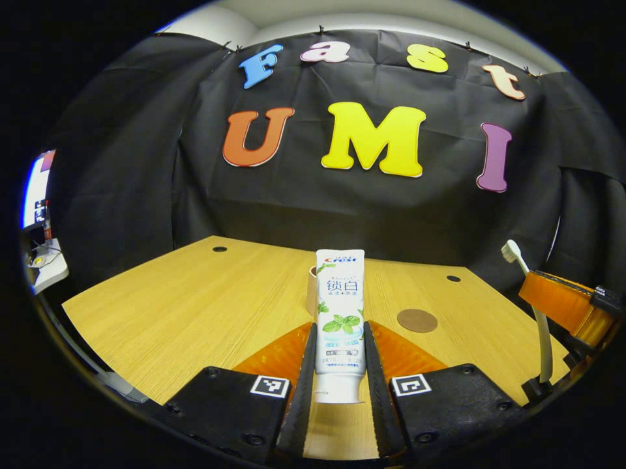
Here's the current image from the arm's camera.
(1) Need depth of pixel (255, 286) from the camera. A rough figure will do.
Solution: 0.44 m
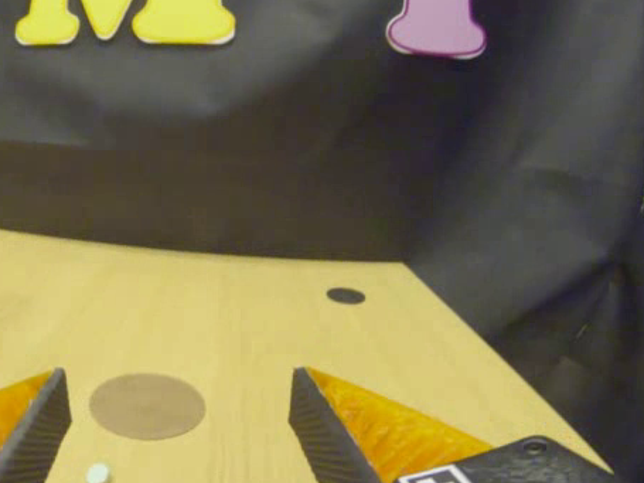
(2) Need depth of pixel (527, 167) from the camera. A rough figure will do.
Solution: 0.69 m
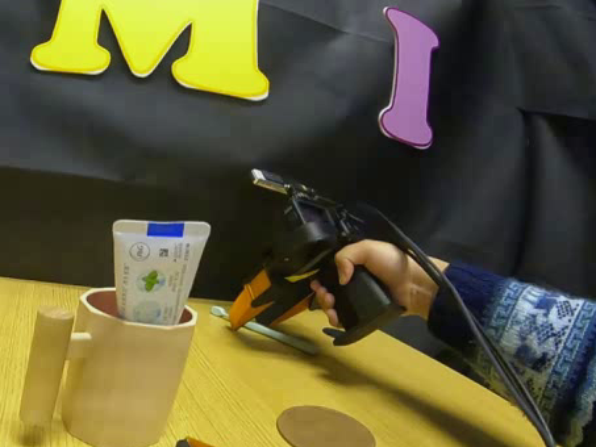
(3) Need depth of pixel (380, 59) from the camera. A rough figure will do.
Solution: 0.67 m
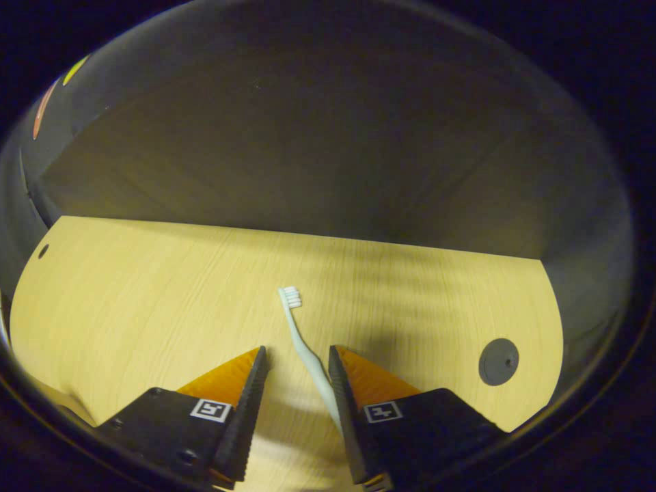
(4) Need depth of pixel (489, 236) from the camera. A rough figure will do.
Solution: 0.17 m
